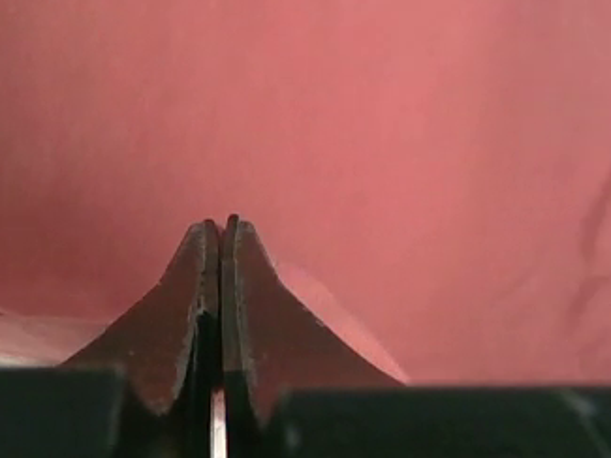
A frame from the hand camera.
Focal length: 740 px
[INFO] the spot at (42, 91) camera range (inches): 10
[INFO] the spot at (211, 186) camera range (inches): 12
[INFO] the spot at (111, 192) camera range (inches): 11
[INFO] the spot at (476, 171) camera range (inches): 17
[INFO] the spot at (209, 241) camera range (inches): 5
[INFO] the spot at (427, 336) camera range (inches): 16
